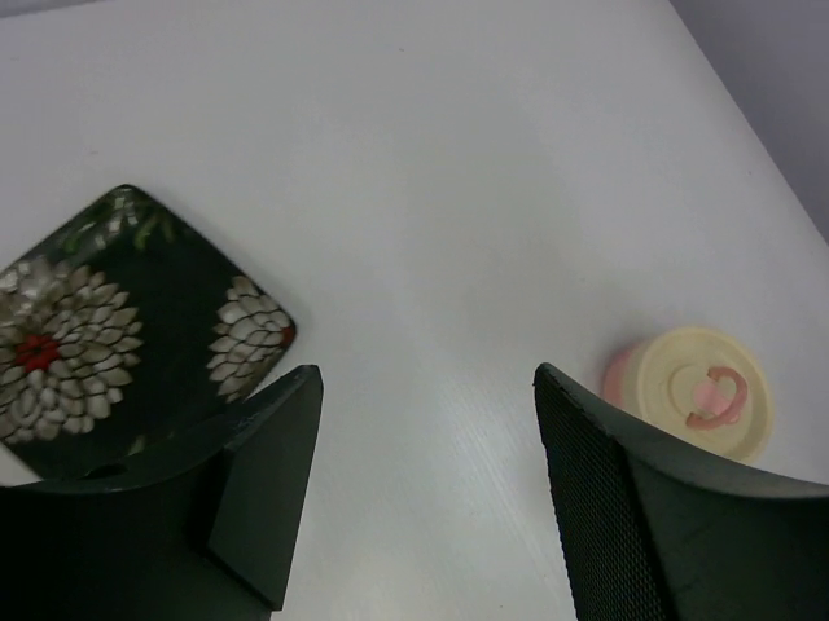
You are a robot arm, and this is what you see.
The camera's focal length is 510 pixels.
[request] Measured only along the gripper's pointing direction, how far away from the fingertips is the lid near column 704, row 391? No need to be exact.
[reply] 5in
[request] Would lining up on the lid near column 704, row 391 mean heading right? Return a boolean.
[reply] True
